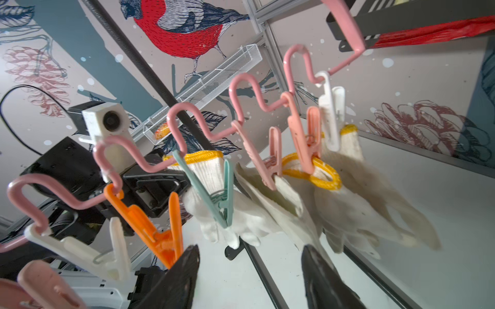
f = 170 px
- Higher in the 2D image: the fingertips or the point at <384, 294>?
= the fingertips
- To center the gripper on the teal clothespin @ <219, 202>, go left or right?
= left
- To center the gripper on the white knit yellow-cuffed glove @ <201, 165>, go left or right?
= left
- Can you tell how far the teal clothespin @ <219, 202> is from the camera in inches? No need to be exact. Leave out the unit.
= 7
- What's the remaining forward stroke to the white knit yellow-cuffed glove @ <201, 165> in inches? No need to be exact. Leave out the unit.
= 3
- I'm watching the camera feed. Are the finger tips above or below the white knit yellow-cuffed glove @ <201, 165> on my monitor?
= below
